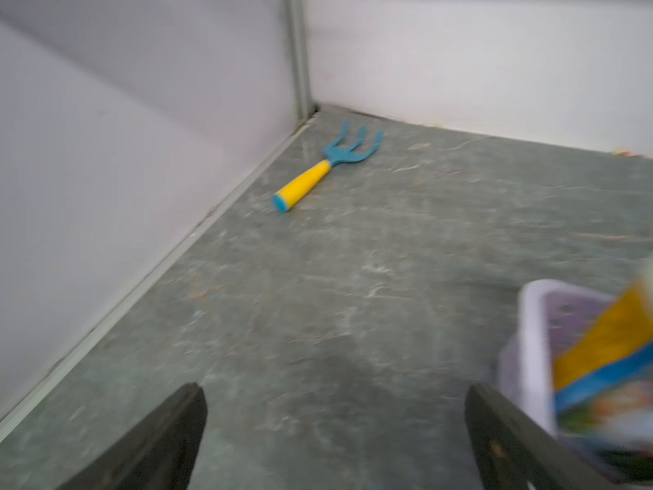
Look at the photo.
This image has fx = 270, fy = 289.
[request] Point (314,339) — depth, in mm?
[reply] 245 mm
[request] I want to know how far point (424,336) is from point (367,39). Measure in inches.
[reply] 18.2 in
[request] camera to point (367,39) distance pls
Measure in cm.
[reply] 46.7 cm
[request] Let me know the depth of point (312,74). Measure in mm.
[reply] 546 mm
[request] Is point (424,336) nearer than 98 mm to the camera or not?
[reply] Nope
